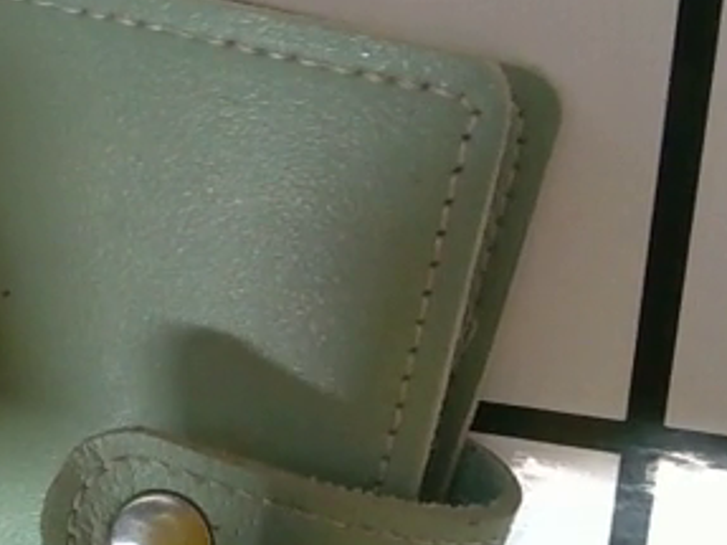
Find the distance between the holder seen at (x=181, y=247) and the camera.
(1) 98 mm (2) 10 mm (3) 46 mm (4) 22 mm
(1) 98 mm
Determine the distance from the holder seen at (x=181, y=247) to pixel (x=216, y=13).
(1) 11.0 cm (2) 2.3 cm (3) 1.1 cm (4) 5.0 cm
(2) 2.3 cm
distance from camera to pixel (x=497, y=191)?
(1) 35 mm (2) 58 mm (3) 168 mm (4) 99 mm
(4) 99 mm
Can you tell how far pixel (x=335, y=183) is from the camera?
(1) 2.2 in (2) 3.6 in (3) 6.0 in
(2) 3.6 in
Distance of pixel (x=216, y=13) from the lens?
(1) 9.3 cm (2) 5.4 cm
(1) 9.3 cm
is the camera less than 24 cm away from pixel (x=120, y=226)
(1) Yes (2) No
(1) Yes
